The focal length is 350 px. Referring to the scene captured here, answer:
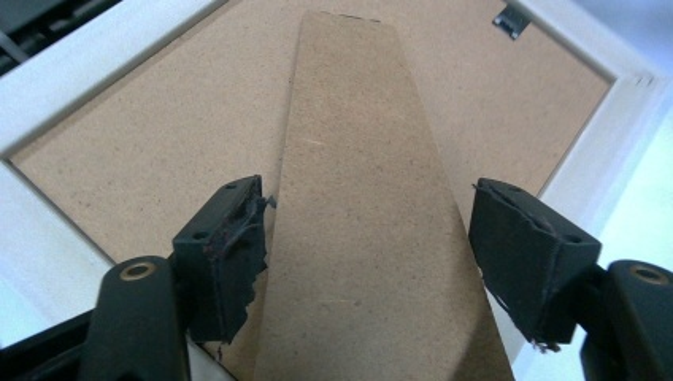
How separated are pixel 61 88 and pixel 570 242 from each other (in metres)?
0.20

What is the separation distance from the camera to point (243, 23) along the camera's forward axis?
18.3cm

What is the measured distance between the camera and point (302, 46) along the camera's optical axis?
168 millimetres

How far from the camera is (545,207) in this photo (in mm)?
80

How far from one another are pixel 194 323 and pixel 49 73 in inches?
6.07

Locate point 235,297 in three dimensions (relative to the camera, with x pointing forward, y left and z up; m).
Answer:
(0.076, 0.022, -0.024)

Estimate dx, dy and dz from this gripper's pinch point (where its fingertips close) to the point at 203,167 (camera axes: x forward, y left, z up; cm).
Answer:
(3.6, 6.7, 1.2)

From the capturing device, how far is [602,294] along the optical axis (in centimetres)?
6.3

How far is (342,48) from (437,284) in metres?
0.13

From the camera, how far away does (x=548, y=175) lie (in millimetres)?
163

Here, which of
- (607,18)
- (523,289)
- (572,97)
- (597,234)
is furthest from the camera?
(607,18)

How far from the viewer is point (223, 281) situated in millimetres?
70

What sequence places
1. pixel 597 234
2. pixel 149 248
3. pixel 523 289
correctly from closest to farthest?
pixel 523 289 → pixel 149 248 → pixel 597 234

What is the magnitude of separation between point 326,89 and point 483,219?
0.285 ft

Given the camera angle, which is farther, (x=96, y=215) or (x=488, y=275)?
(x=96, y=215)

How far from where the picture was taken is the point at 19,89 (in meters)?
0.15

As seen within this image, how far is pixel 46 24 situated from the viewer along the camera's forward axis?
1.56 metres

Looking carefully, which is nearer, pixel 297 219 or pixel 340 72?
pixel 297 219

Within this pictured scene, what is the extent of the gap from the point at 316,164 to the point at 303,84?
0.05 metres

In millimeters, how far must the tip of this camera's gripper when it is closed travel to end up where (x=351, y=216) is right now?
15

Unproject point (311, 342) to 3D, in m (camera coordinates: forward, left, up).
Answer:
(0.078, 0.006, -0.034)

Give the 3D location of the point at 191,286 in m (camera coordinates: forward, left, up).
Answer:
(0.069, 0.029, -0.019)

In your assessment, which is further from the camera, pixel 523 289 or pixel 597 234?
pixel 597 234

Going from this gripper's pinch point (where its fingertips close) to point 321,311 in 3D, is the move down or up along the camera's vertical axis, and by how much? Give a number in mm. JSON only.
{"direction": "down", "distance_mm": 27}

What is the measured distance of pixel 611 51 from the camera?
0.20m

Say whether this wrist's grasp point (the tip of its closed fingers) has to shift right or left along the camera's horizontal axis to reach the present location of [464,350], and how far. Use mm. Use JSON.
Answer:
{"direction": "right", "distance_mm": 20}

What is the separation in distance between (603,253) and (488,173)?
2.32 inches
